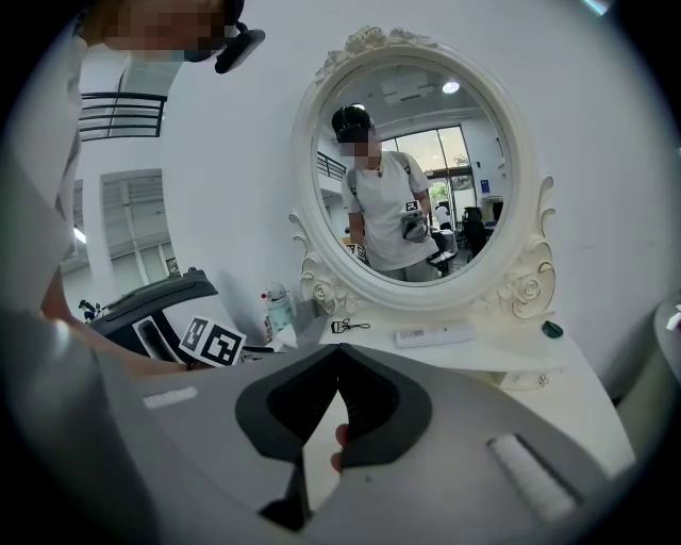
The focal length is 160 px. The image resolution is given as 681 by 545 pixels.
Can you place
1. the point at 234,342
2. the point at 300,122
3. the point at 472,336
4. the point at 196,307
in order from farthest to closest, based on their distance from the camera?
the point at 196,307, the point at 300,122, the point at 472,336, the point at 234,342

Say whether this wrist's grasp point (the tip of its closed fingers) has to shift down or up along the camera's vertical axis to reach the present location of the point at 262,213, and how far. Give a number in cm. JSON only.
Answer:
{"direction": "up", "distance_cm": 22.9}

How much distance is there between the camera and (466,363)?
227 mm

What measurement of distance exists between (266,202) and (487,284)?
0.617 meters

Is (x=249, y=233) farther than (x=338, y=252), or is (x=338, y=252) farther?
(x=249, y=233)

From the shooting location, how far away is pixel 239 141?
17.08 inches

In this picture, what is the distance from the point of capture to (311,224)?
40.0cm

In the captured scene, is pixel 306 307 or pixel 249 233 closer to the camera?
pixel 306 307

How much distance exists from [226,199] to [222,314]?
487 mm

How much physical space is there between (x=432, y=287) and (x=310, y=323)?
320 millimetres

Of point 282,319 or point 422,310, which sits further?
point 282,319

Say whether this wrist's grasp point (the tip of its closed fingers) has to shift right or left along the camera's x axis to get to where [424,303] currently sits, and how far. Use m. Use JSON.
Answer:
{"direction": "right", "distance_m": 0.194}

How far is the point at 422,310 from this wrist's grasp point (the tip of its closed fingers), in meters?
0.307

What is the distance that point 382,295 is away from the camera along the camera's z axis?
37.1 cm

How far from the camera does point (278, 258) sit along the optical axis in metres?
0.514

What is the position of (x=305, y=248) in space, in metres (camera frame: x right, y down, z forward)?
(-0.095, -0.052, 0.439)

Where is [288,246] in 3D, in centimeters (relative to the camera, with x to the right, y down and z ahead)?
(-15.6, -6.3, 47.5)

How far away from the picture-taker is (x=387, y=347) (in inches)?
12.74

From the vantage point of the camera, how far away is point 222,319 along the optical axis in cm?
58.4

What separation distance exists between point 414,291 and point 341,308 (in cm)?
20.6

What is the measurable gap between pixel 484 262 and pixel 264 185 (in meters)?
0.613

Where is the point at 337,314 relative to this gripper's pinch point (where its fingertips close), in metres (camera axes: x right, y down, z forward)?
(0.000, 0.086, 0.356)

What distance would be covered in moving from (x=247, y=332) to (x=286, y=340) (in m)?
0.630

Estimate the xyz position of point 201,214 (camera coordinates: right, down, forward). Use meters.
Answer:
(-0.744, -0.283, 0.686)

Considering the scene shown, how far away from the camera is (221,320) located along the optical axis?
0.575 m

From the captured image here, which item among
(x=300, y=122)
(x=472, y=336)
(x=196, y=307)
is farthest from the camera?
(x=196, y=307)

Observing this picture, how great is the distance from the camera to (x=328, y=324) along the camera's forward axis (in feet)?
1.438
